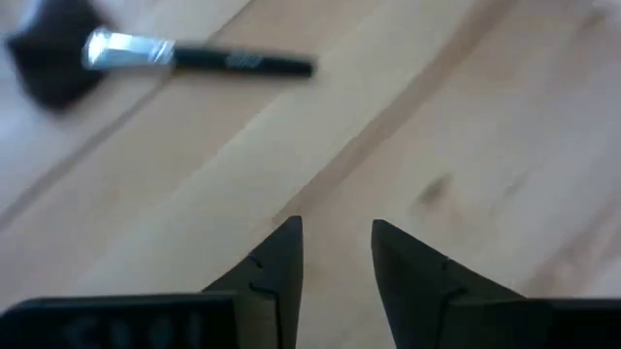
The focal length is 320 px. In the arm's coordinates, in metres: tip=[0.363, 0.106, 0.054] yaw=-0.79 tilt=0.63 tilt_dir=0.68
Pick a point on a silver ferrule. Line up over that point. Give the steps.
Silver ferrule: pixel (114, 49)
Going straight down, the gripper lands at: (328, 241)
Gap right in the image ≈ -0.107 m
Gap up in the image ≈ 0.092 m
Image right, in the arm's axes = (cos(yaw), sin(yaw)) = (cos(-0.79), sin(-0.79)) = (0.704, -0.710)
Image up, in the arm's axes = (-sin(yaw), cos(yaw)) = (0.710, 0.704)
Move = gap right × image right + gap up × image up = -0.107 × (0.704, -0.710) + 0.092 × (0.710, 0.704) = (-0.010, 0.141) m
New position = tip + move = (0.363, 0.106) + (-0.010, 0.141) = (0.353, 0.247) m
Distance to move = √((-0.010)² + 0.141²) = 0.141 m
Lined up before moving (within 0.02 m)? 0.141 ≥ 0.02, so no
